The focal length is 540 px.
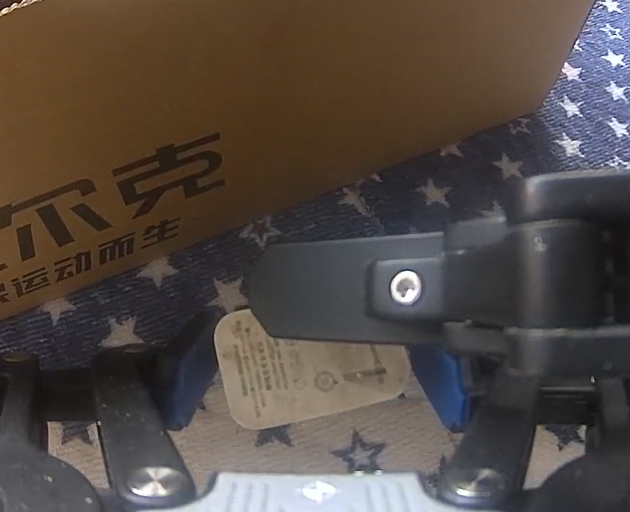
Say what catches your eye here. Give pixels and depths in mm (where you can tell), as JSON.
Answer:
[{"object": "cardboard box", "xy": [167, 109], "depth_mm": 127}, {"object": "white plug charger", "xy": [313, 374]}]

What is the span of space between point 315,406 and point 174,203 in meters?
0.075

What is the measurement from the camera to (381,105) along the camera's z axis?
0.564 feet

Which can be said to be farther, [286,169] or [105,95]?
[286,169]

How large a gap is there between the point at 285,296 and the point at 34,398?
49mm

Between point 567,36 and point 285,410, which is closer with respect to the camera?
point 285,410

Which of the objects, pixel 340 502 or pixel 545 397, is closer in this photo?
pixel 340 502

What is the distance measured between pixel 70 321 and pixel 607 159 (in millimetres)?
241

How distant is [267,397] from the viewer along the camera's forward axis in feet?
0.490

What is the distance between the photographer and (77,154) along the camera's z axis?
125 millimetres

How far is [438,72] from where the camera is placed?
0.170m

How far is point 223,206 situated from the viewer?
0.179m

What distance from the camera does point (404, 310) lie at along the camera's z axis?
82 millimetres

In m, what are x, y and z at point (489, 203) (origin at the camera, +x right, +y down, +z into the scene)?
(0.071, -0.020, 0.212)

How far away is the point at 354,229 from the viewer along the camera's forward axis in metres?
0.202

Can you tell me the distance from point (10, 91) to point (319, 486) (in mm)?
96

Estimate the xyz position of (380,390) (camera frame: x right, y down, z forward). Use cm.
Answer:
(1.9, 4.1, 16.0)

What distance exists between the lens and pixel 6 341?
0.554ft
